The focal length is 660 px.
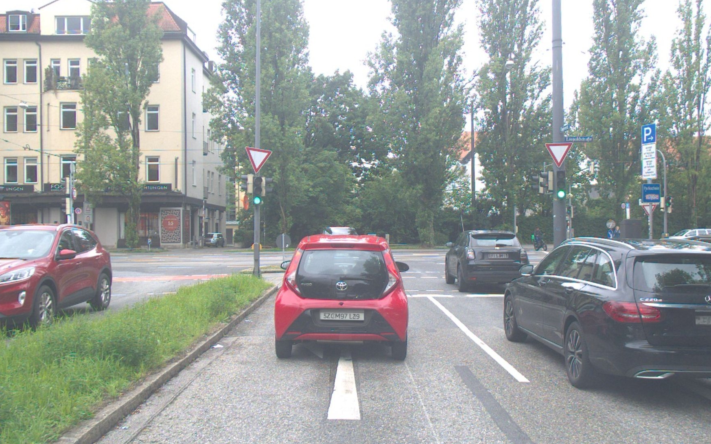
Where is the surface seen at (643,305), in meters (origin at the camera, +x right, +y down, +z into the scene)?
(2.49, 0.69, 5.64)

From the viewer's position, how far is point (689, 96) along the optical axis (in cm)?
5781

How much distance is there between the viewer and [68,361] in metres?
6.04

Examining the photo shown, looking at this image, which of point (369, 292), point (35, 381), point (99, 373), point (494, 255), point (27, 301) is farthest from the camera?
point (494, 255)

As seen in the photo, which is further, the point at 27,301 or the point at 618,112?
the point at 618,112

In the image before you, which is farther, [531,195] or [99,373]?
[531,195]

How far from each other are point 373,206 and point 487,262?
4306 centimetres

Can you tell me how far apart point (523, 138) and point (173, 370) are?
174 ft

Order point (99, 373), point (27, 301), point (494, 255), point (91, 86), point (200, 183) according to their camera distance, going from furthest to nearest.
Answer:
point (200, 183) → point (91, 86) → point (494, 255) → point (27, 301) → point (99, 373)

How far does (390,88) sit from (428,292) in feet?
122

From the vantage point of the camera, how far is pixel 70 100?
5747 cm

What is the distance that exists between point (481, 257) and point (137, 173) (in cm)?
4043

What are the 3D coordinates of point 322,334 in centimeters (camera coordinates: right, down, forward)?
(-38, 122, 743)

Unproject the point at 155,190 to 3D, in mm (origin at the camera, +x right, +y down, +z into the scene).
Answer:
(-17355, -2619, 57442)

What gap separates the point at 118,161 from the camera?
4853cm

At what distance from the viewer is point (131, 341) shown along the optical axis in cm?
647

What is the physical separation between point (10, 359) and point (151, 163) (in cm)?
5523

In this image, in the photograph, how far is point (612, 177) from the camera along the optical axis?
191ft

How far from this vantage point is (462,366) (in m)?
7.59

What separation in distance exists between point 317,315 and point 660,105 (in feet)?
178

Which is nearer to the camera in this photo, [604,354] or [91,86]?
[604,354]

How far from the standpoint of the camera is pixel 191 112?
201 feet

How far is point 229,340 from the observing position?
9.15 meters
